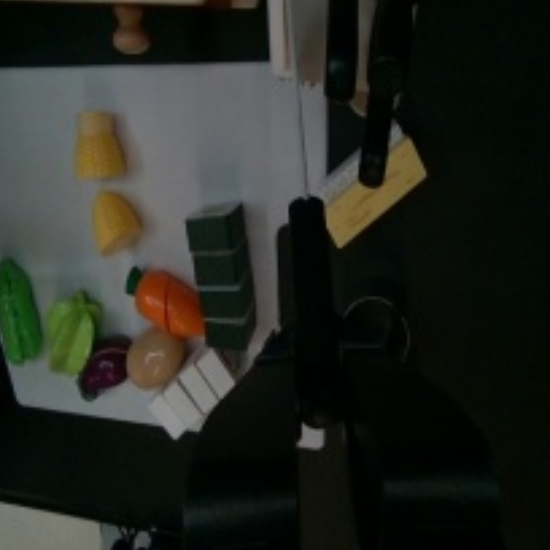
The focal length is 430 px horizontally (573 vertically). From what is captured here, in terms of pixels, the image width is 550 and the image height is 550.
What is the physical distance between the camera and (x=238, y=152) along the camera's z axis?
350 mm

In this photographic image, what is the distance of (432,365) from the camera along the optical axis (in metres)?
0.363

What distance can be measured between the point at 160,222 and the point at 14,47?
163 mm

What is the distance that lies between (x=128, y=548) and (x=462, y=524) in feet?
1.741

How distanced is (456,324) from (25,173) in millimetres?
403

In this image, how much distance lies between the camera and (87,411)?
1.574 ft

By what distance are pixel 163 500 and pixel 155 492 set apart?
1.2 centimetres

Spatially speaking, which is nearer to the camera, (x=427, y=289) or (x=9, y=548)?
(x=427, y=289)

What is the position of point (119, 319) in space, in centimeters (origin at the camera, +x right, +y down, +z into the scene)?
(-15.5, 3.4, 42.9)

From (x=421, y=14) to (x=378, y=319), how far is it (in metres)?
0.174

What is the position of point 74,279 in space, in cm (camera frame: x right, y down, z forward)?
(-19.9, 0.3, 42.9)

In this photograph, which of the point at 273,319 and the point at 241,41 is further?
the point at 273,319

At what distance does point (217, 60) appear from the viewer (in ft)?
1.095

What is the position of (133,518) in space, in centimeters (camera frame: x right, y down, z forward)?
(-17.3, 22.4, 51.7)

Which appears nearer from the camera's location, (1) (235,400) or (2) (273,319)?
(1) (235,400)

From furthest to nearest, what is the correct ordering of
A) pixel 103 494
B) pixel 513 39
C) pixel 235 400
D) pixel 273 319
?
pixel 103 494, pixel 273 319, pixel 513 39, pixel 235 400

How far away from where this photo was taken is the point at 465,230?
32.3cm

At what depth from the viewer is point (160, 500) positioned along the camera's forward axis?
497 mm

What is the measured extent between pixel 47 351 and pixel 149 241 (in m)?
0.174

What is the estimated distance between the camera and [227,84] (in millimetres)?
336

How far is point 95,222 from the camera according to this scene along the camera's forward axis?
369mm

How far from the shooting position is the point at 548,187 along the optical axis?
299 mm

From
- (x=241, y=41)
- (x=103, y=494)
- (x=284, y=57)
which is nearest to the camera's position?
(x=284, y=57)
